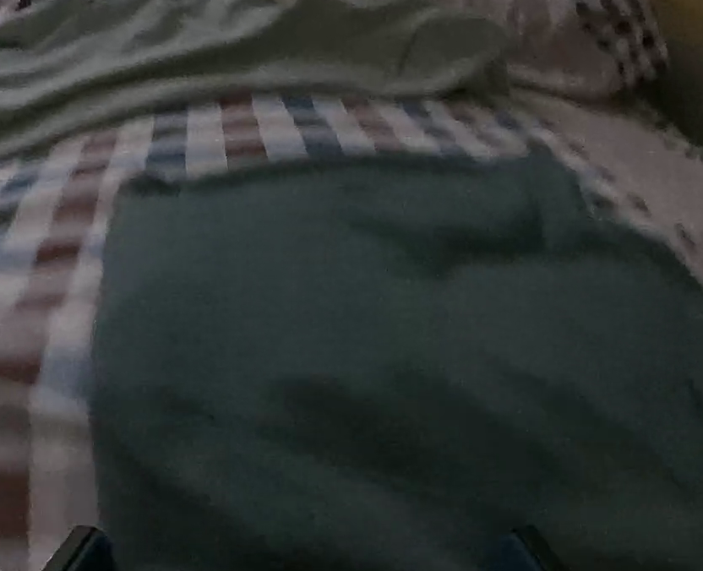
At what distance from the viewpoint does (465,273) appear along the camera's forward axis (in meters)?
0.195

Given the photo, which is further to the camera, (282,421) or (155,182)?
(155,182)

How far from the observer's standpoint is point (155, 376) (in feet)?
0.430

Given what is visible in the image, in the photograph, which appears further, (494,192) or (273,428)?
(494,192)

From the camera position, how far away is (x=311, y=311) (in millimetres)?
154

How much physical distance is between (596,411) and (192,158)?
0.263 m

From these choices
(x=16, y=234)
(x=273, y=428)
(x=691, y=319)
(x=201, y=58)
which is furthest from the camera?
(x=201, y=58)

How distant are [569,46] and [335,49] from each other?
0.365 m

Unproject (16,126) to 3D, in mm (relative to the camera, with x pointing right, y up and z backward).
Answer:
(-264, 145, -349)

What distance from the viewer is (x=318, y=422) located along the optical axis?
124 mm

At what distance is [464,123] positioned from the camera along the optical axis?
431 mm

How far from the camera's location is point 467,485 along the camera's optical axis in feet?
0.384

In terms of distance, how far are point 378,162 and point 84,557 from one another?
23.6cm

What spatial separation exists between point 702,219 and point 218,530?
1.434 feet

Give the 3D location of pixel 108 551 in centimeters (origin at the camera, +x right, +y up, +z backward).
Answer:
(-5.4, -5.7, -9.5)

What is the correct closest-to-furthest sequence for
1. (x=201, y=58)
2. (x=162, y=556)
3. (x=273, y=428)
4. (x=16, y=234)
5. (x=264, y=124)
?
(x=162, y=556) → (x=273, y=428) → (x=16, y=234) → (x=264, y=124) → (x=201, y=58)

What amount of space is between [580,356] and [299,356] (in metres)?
0.090

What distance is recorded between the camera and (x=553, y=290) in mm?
185

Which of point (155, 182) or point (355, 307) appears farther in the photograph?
point (155, 182)

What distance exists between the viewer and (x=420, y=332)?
0.501ft

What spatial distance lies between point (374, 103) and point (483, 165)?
0.166 m

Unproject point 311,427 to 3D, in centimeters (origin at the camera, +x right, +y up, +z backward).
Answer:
(-1.0, -3.4, -12.3)

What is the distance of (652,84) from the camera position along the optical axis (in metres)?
0.711
